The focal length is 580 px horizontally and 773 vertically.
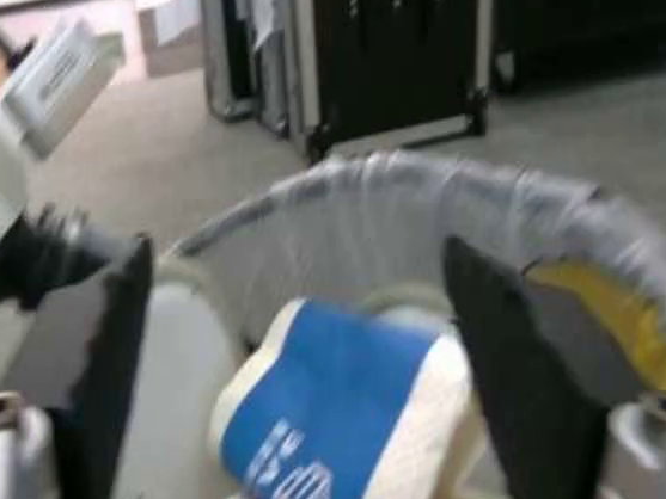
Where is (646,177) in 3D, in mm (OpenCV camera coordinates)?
(653, -113, 1332)

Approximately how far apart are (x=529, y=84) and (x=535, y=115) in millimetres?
217

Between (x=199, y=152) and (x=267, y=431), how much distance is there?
1657 mm

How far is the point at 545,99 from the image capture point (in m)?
1.802

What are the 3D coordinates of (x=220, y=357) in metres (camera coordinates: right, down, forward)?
(-0.041, 0.029, 0.207)

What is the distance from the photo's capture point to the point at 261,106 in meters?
1.887

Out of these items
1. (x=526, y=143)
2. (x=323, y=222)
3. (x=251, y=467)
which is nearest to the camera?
(x=251, y=467)

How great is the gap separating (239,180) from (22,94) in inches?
54.28

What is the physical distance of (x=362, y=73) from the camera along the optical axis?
4.955 feet

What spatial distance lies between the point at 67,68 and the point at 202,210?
1.254 meters

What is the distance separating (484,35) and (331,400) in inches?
59.25

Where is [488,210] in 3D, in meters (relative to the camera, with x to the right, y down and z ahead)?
(0.056, -0.011, 0.227)

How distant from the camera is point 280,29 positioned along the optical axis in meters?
1.563

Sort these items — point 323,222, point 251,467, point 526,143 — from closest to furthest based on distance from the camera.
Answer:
point 251,467 → point 323,222 → point 526,143

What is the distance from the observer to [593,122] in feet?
5.335

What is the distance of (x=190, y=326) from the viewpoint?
209 millimetres

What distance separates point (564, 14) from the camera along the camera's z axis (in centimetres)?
177.2

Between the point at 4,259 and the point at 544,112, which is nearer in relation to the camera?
the point at 4,259

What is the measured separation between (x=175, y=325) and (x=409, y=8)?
1.392 metres

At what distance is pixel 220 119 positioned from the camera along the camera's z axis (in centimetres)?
200.0

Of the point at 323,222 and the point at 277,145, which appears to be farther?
the point at 277,145

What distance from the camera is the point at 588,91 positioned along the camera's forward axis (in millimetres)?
1851

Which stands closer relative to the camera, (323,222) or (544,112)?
(323,222)
